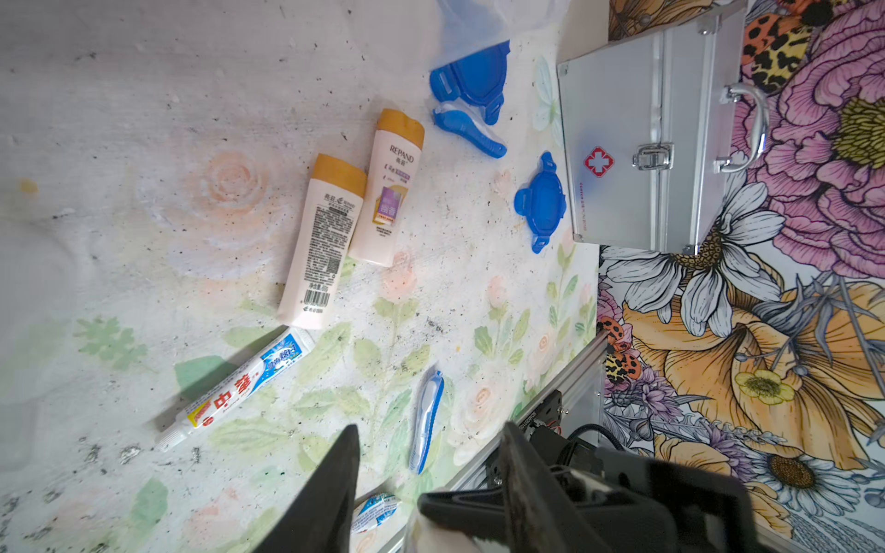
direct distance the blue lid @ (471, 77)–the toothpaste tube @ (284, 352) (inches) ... 12
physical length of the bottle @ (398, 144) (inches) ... 5
